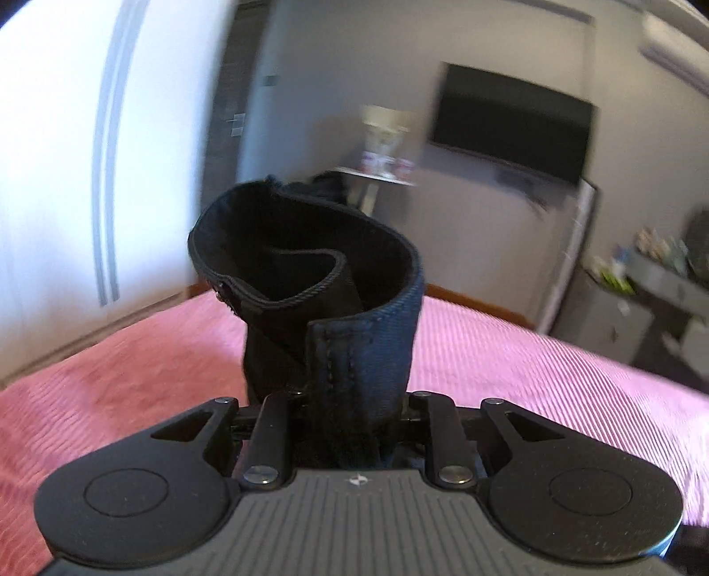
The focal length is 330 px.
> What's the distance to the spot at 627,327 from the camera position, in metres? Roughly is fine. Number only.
1.1
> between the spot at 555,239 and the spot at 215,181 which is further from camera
spot at 215,181
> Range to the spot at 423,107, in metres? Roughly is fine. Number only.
1.6
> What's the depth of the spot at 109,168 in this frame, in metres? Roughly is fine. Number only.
0.8
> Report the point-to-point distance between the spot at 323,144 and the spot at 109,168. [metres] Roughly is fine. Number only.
1.4
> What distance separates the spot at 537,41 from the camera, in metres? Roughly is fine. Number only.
1.2
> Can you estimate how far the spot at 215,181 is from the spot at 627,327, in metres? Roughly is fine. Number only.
2.9
